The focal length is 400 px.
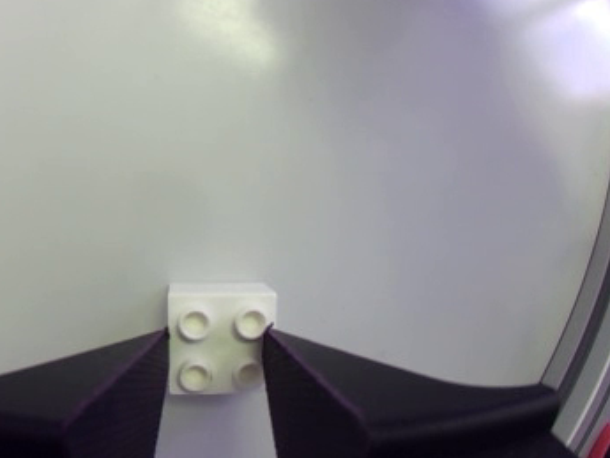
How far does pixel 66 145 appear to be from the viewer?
0.363 feet

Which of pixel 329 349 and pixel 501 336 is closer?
pixel 329 349

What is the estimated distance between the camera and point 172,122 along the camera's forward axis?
0.122 metres

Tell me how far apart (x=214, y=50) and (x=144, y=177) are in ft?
0.165

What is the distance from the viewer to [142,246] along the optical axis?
0.120 m

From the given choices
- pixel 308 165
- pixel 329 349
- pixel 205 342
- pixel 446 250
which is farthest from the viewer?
pixel 446 250

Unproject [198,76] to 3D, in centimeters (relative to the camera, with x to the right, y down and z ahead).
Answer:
(-3.4, -5.1, 12.4)

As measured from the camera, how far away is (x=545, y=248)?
0.592 feet

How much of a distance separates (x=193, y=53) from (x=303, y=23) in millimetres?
43

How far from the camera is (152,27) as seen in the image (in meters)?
0.118

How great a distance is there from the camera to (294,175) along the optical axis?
136mm

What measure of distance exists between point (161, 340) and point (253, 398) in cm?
5.2

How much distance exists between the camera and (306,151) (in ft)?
0.449

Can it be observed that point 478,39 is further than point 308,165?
Yes

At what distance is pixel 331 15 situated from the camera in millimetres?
139

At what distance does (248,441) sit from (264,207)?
0.086 meters

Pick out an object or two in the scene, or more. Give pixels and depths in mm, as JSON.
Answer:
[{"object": "small white two-by-two brick", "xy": [218, 338], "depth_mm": 116}]

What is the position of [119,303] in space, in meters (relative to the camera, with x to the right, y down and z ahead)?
(-0.059, 0.024, 0.118)
